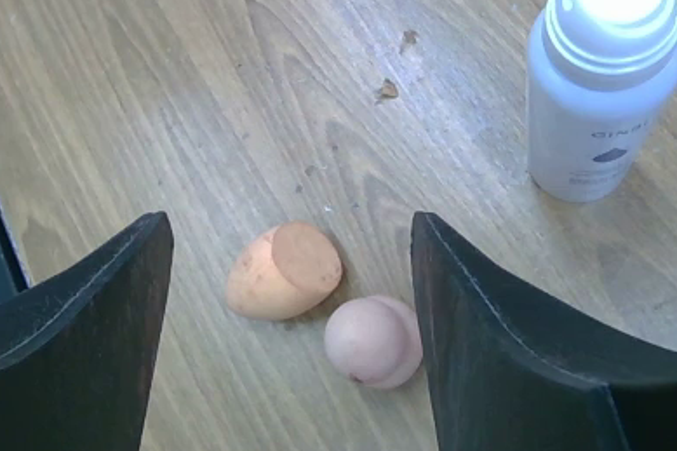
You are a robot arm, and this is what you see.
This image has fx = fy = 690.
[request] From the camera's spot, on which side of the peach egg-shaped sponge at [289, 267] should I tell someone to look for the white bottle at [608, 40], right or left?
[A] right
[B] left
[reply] A
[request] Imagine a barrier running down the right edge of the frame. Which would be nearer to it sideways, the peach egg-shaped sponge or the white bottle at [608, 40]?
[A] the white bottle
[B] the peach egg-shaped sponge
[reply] A
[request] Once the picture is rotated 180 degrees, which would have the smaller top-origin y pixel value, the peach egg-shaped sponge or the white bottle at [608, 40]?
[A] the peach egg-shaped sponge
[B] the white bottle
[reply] A
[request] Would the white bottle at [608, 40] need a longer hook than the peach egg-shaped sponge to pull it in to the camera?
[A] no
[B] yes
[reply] A
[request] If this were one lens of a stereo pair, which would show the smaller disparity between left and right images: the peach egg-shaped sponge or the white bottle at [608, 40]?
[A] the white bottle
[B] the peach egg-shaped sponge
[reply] B
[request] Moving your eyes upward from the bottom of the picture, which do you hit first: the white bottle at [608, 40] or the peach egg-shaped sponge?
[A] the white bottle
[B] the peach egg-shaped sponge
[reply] B
